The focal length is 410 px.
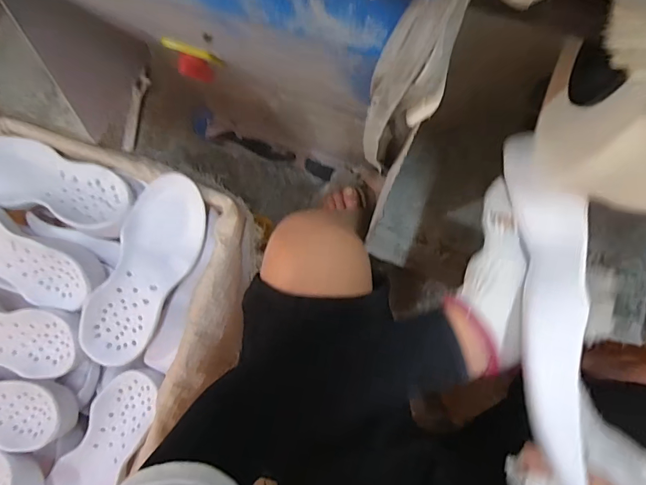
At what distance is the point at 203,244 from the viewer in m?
0.674

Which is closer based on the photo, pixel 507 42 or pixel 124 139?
pixel 507 42

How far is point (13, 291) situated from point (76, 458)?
0.302 meters

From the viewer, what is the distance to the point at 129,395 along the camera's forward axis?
693 millimetres

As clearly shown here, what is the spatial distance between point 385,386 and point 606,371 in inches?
15.50

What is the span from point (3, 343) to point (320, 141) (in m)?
0.682

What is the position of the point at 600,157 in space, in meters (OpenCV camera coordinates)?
(0.162, -0.050, 0.250)

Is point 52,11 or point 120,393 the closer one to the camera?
point 52,11

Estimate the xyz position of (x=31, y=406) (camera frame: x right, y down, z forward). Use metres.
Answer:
(-0.495, 0.276, 0.672)

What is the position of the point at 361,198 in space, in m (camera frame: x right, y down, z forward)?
(0.075, -0.087, 0.831)

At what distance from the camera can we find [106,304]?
24.83 inches

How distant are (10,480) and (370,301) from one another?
0.654m

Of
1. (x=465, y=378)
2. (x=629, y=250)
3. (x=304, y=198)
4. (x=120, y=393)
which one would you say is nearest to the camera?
(x=465, y=378)

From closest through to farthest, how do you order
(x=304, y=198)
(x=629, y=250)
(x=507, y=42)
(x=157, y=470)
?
(x=157, y=470)
(x=507, y=42)
(x=629, y=250)
(x=304, y=198)

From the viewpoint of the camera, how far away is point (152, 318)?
2.109ft

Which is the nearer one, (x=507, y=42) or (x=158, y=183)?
(x=507, y=42)

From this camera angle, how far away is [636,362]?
0.581 metres

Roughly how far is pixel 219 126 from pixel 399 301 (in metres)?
0.706

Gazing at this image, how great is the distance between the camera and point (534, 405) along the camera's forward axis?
291 millimetres

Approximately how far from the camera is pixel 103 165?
2.244 feet

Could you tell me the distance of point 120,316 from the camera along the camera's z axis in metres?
0.645

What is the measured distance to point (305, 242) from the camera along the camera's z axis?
14.93 inches

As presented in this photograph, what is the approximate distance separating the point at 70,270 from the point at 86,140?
0.697 feet
